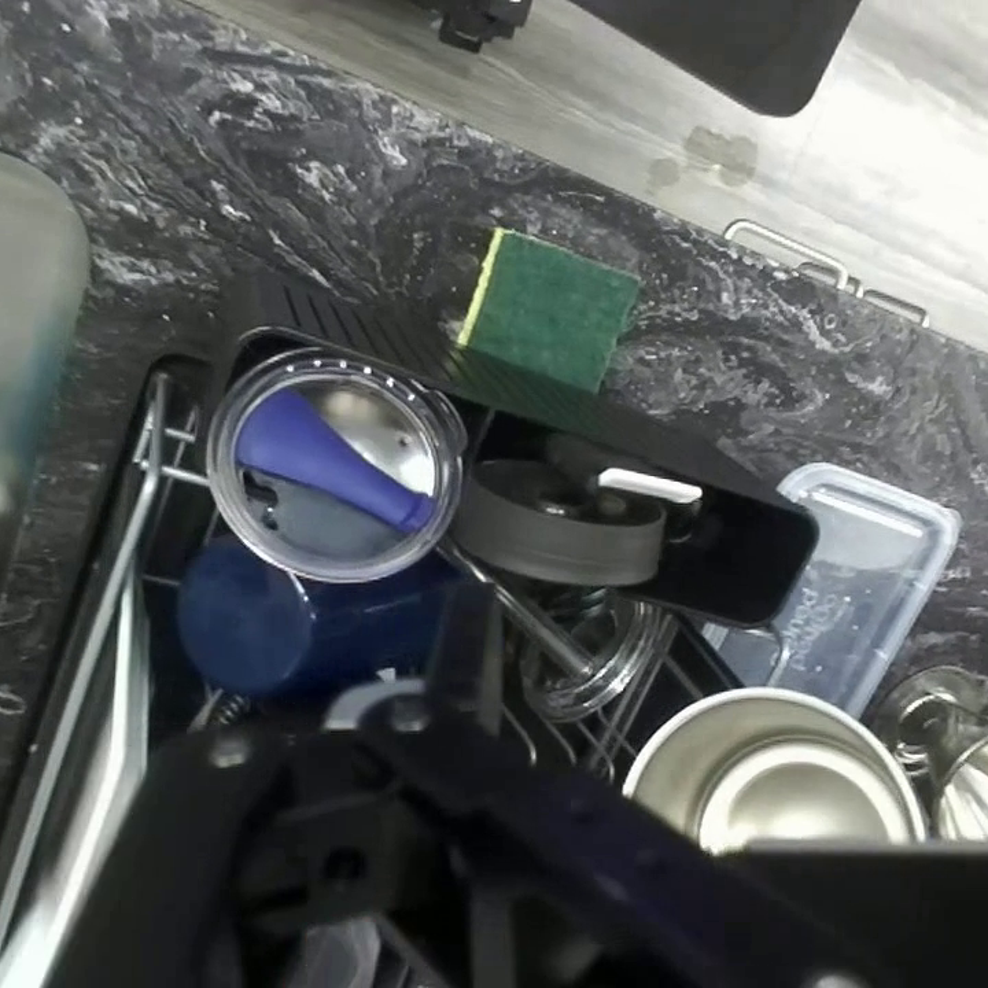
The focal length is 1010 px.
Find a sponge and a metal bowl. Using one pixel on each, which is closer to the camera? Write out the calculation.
Sponge: at (546, 320), depth: about 52.8 cm
Metal bowl: at (760, 770), depth: about 35.6 cm
Compare the depths: 35.6 < 52.8
Closer to the camera: metal bowl
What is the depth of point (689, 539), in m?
0.452
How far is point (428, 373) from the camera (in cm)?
37.4
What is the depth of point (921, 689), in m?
0.761
